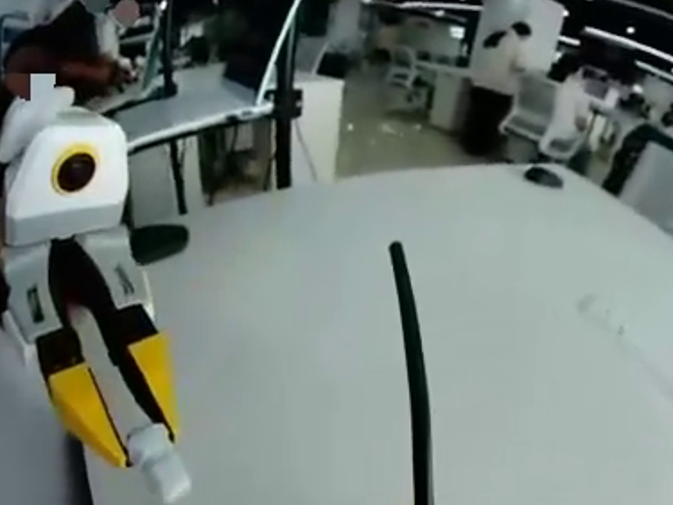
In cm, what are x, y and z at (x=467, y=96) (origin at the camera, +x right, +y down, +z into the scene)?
(116.8, -157.5, 333.3)

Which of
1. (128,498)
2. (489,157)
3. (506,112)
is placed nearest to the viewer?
(128,498)

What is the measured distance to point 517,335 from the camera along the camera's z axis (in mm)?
371

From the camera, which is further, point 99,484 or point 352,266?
point 352,266

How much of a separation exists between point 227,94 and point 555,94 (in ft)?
8.02

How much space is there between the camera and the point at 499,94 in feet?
9.47

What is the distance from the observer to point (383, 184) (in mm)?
690

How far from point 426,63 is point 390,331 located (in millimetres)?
4377

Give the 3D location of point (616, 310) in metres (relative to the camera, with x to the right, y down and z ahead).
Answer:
(0.384, 0.062, 0.419)

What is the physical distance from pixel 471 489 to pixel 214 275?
35.9 cm

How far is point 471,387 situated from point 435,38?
5418mm

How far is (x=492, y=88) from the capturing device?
9.524 feet

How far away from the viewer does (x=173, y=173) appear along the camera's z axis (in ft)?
4.84

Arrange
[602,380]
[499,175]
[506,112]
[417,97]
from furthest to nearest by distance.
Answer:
[417,97] → [506,112] → [499,175] → [602,380]

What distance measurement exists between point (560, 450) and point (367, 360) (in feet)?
0.64

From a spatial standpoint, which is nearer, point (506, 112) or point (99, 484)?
point (99, 484)

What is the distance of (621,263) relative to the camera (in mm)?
536

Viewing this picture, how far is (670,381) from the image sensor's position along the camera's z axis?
1.010ft

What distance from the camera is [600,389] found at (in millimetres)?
305

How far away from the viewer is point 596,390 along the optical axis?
303 mm

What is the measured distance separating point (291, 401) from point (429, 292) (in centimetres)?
21.2

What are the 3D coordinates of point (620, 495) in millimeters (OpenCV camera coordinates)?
(235, 195, 203)
